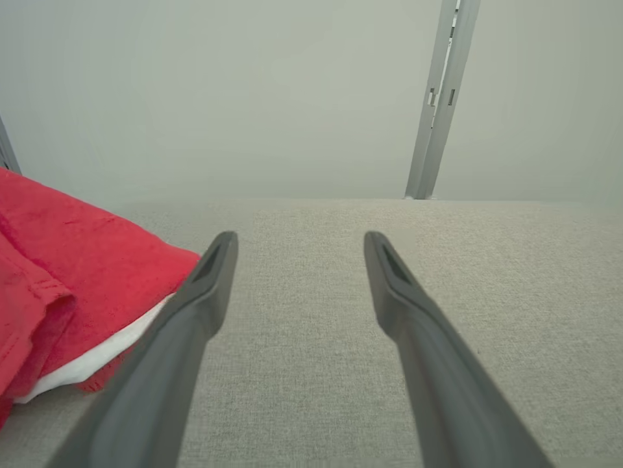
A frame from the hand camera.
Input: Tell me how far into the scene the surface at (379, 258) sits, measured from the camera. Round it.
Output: Around 9cm
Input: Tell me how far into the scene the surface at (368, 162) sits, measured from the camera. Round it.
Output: Around 78cm
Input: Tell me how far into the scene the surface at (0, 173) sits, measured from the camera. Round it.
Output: Around 20cm
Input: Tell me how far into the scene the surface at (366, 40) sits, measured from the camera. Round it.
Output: Around 64cm
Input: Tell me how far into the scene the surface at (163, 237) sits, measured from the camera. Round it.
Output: Around 38cm
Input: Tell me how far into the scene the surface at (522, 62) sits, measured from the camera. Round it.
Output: Around 69cm
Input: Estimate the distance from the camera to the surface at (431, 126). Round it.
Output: Around 75cm
